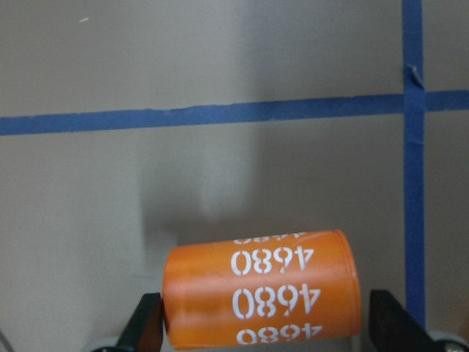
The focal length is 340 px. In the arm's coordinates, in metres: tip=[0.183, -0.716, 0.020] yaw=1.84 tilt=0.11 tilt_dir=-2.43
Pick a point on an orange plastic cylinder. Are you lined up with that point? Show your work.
Orange plastic cylinder: at (286, 287)
Spot straight below the gripper: (262, 299)
Error right in the picture ≈ 0.009 m
Error up in the picture ≈ 0.014 m
Picture right, in the arm's axes = (cos(yaw), sin(yaw)) = (cos(1.84), sin(1.84)) = (-0.266, 0.964)
Picture up, in the arm's axes = (-sin(yaw), cos(yaw)) = (-0.964, -0.266)
Move = error right × picture right + error up × picture up = 0.009 × (-0.266, 0.964) + 0.014 × (-0.964, -0.266) = (-0.016, 0.005) m
Target = tip + move = (0.183, -0.716) + (-0.016, 0.005) = (0.167, -0.711) m
Distance to move = √((-0.016)² + 0.005²) = 0.017 m
Lined up (within 0.02 m)? 0.017 < 0.02, so yes
